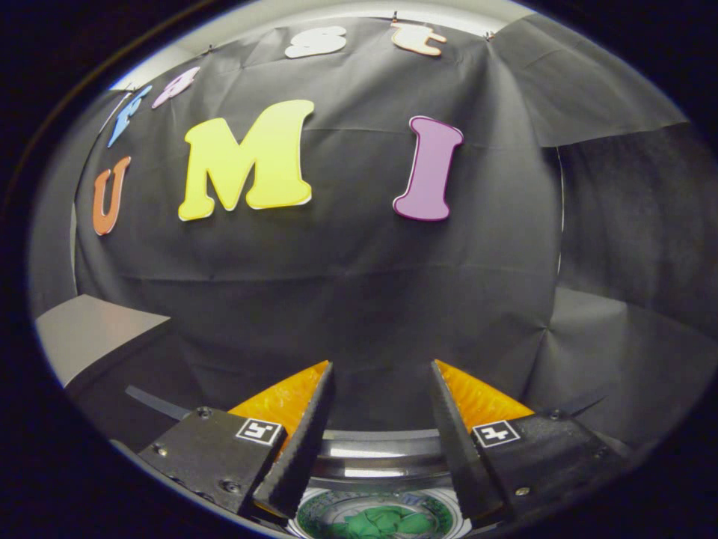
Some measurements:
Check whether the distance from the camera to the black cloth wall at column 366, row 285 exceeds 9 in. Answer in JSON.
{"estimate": true}

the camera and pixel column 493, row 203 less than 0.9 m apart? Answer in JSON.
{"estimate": true}

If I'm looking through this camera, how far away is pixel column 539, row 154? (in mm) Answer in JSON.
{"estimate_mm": 347}

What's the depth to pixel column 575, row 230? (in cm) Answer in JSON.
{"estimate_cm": 34.7}

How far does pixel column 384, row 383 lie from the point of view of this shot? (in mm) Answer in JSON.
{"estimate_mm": 506}

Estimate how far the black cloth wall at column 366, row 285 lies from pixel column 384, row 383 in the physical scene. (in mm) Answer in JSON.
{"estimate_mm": 279}

